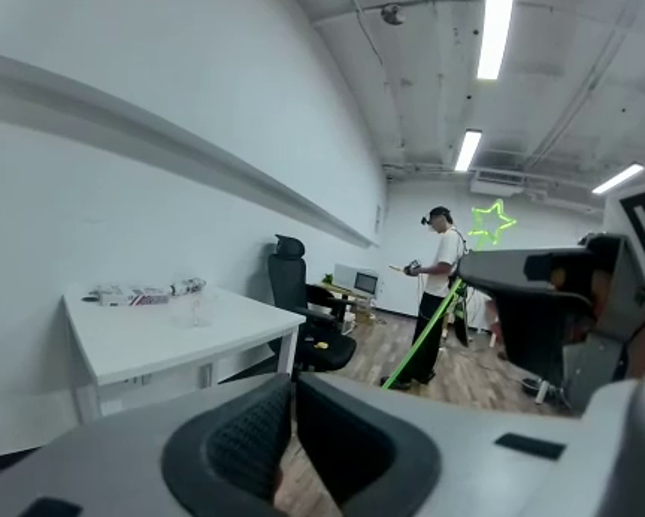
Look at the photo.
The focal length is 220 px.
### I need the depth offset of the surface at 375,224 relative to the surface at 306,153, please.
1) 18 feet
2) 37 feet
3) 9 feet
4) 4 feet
3)

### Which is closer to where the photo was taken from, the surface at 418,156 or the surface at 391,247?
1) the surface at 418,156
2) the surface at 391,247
1)

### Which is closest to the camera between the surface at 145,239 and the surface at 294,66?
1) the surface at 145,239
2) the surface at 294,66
1)

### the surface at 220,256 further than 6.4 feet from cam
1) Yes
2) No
2)

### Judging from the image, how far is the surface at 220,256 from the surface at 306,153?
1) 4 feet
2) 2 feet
1)

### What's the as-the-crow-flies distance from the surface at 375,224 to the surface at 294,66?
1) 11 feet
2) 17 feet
1)

